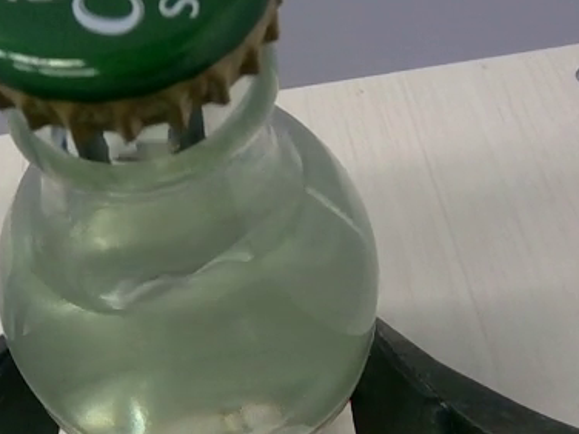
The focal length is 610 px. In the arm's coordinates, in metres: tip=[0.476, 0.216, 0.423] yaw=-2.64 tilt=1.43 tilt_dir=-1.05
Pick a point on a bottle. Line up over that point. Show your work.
Bottle: at (188, 265)
Going straight down, the gripper lands at: (208, 321)
Error right in the image ≈ 0.010 m (as if seen from straight overhead; perspective puts the point's pixel left of the landing spot)
Error up in the image ≈ -0.023 m (as if seen from straight overhead; perspective puts the point's pixel above the landing spot)
Image right, in the arm's axes = (cos(yaw), sin(yaw)) = (cos(-2.64), sin(-2.64)) = (-0.877, -0.481)
Image up, in the arm's axes = (-sin(yaw), cos(yaw)) = (0.481, -0.877)
Move = error right · image right + error up · image up = 0.010 · (-0.877, -0.481) + (-0.023) · (0.481, -0.877) = (-0.020, 0.015) m
Target = tip + move = (0.476, 0.216) + (-0.020, 0.015) = (0.456, 0.231) m
Distance to move = √((-0.020)² + 0.015²) = 0.025 m
Lined up to begin with (within 0.02 m)? 0.025 ≥ 0.02, so no
